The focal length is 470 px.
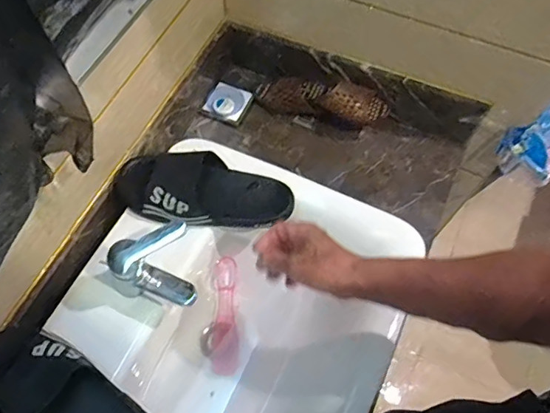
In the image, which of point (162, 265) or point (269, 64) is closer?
point (162, 265)

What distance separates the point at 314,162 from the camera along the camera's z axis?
921 millimetres

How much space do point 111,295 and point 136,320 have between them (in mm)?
54

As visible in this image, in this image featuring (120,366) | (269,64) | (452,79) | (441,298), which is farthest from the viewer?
(269,64)

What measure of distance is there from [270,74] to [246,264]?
0.461 m

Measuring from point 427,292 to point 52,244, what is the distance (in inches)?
21.43

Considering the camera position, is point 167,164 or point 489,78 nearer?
point 167,164

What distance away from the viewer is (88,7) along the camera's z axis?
20.81 inches

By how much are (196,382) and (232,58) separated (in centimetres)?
65.7

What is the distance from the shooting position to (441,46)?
81.1 cm

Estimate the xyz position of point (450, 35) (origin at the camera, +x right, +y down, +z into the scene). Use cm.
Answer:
(28.1, -27.4, 78.9)

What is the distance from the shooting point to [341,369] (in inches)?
27.88

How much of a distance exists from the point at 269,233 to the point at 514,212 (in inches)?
51.31

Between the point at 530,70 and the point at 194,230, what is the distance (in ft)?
1.929

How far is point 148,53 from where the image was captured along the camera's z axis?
75.0 centimetres

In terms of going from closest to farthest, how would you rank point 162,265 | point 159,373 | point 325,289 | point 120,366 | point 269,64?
point 325,289, point 120,366, point 162,265, point 159,373, point 269,64

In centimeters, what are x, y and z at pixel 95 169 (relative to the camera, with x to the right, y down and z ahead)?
(-27.5, -5.6, 70.2)

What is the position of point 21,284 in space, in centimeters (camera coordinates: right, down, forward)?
(-37.9, 11.6, 67.0)

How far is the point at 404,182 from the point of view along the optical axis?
36.15 inches

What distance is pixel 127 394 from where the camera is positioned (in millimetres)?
576

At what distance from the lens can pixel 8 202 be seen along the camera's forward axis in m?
0.443

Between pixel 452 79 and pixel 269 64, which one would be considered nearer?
pixel 452 79

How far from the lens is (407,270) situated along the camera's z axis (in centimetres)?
49.2
